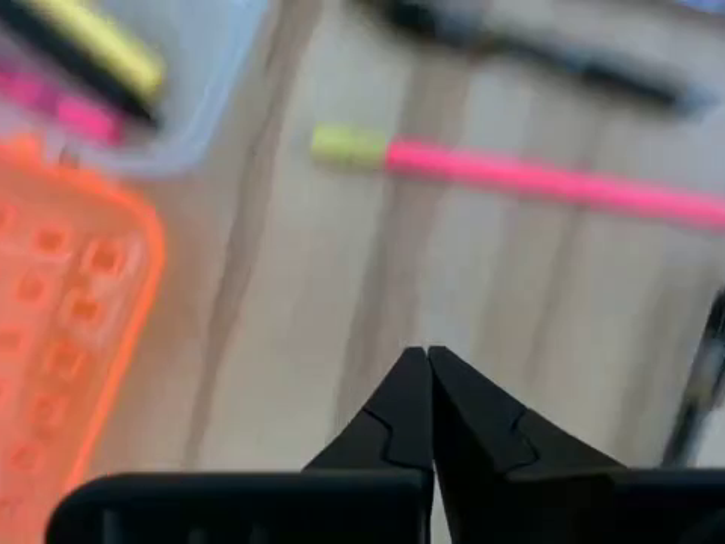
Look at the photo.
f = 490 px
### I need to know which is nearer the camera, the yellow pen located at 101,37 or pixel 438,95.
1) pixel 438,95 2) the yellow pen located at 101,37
2)

